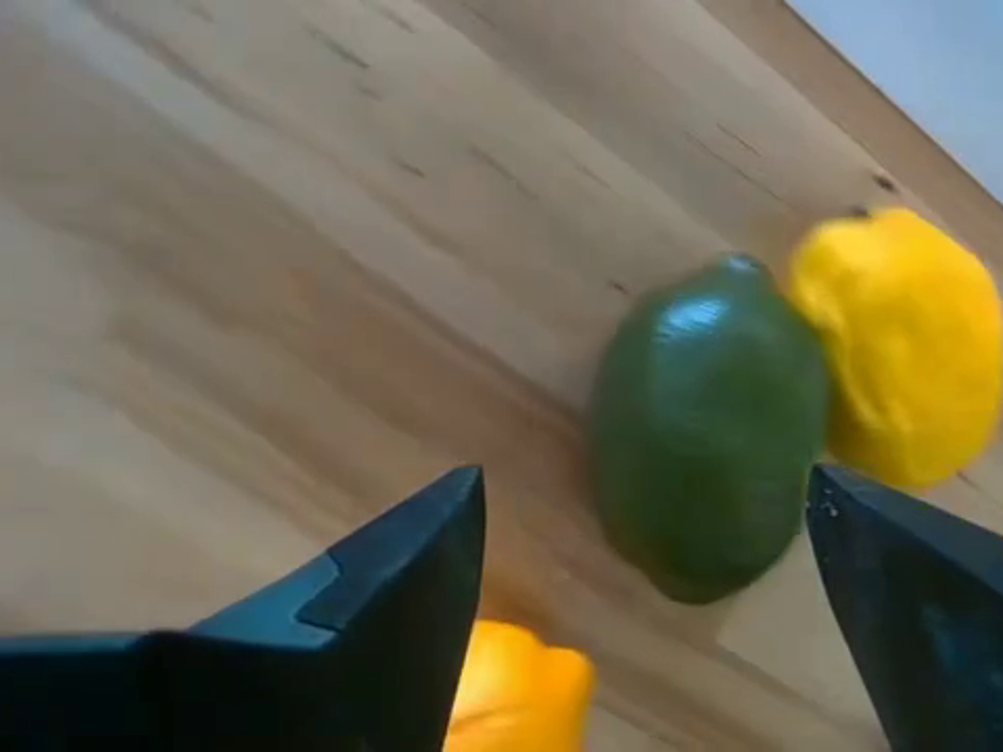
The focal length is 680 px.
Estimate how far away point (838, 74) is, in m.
0.179
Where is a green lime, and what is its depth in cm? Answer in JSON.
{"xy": [705, 460], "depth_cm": 13.7}
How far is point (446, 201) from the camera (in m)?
0.162
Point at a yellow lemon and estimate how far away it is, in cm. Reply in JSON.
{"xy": [914, 343], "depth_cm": 14.3}
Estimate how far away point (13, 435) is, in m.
0.149
